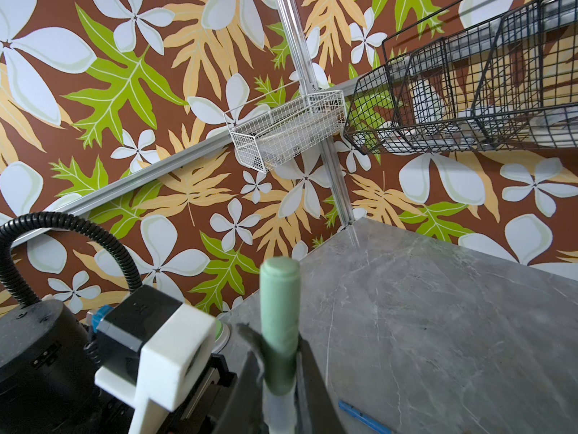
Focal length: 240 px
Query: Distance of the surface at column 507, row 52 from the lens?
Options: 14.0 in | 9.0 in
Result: 14.0 in
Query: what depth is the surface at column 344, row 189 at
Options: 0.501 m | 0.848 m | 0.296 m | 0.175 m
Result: 0.848 m
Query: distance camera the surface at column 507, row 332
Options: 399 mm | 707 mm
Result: 399 mm
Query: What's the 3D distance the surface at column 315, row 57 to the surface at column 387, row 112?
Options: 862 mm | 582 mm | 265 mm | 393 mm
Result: 265 mm
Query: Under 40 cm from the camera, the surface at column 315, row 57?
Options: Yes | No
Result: No
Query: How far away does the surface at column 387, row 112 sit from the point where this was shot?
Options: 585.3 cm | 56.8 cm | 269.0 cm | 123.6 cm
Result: 56.8 cm
